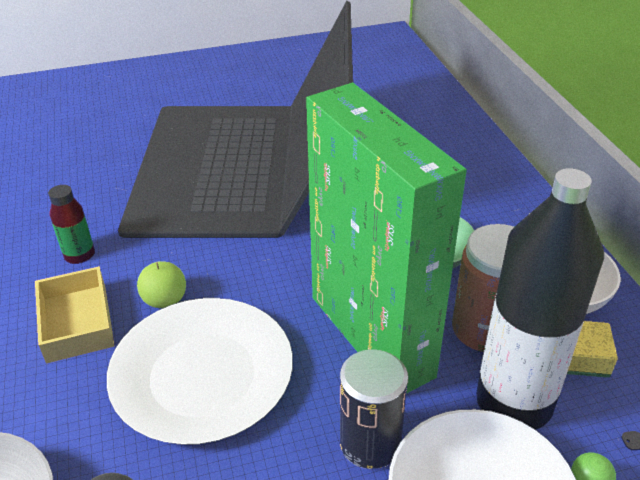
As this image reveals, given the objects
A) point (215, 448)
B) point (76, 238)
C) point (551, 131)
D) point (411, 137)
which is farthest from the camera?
point (551, 131)

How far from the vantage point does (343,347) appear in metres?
0.889

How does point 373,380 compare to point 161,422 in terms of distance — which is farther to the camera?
point 161,422

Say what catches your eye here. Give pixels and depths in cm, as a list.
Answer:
- bottle (541, 304): 66.7 cm
- can (372, 407): 68.7 cm

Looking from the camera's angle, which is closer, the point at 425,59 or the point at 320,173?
the point at 320,173

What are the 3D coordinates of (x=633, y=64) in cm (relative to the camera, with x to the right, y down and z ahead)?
(130.3, -72.9, 300.0)

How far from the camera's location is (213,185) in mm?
1125

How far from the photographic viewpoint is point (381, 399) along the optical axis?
0.683 m

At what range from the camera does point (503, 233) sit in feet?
2.727

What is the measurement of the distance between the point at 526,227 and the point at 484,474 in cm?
27.1

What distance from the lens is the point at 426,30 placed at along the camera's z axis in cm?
155.6

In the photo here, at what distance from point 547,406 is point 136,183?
696 millimetres

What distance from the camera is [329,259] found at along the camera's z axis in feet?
2.810

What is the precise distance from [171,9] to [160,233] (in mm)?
605

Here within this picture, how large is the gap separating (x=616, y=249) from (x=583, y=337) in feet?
0.807

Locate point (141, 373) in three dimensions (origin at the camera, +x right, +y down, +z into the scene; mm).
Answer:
(-211, 158, 853)

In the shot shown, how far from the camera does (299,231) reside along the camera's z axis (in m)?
1.058

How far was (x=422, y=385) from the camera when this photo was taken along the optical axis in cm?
84.3
